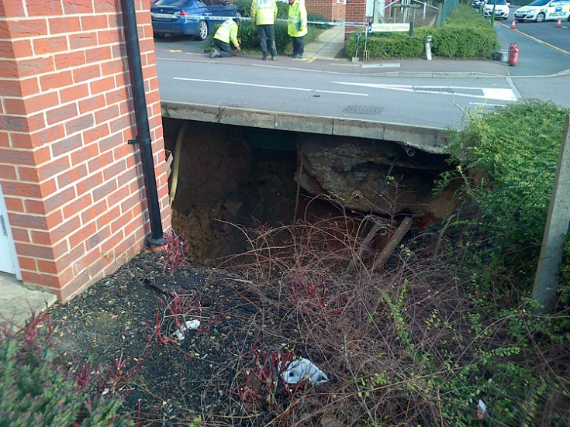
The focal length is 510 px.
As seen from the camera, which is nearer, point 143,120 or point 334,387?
point 334,387

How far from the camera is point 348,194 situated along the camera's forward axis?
353 inches

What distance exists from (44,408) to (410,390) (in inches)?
75.3

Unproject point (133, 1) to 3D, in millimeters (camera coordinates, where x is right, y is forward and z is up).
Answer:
(-1140, 3853, 1594)

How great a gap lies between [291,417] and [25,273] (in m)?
2.11

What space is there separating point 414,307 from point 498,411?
101 centimetres

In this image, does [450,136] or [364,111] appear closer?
[450,136]

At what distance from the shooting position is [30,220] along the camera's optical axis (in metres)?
3.38

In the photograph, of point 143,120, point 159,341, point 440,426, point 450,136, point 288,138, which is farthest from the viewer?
point 288,138

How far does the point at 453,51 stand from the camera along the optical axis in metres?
15.4

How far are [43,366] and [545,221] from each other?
145 inches

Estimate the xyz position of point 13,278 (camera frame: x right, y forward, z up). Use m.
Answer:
(-1.97, 3.73, -0.47)

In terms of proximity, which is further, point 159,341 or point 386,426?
point 159,341

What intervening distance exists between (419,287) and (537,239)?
1013mm

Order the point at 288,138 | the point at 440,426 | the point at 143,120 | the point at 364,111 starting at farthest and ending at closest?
the point at 288,138, the point at 364,111, the point at 143,120, the point at 440,426

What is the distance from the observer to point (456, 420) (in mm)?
2907

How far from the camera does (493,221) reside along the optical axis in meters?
4.74

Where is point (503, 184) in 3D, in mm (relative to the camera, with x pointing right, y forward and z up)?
(2168, 5095, 284)

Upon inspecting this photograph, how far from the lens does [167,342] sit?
3.40 metres

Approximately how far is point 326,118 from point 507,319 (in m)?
4.84

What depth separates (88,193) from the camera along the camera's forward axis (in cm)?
374

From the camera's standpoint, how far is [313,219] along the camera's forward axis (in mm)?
9805

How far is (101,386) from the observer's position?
2.90m
